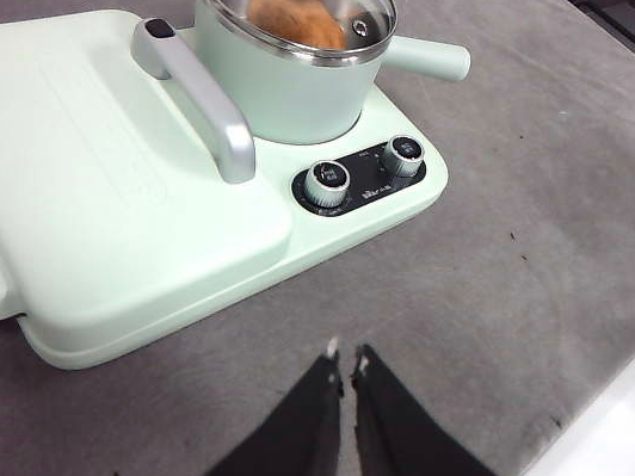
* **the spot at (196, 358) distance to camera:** 386 millimeters.
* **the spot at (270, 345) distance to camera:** 405 millimeters.
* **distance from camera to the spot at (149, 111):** 387 millimeters.
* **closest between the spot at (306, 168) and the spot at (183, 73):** The spot at (183, 73).
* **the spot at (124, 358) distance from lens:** 374 millimeters.
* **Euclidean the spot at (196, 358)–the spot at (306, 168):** 167 millimeters.
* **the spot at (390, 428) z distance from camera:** 86 millimeters.
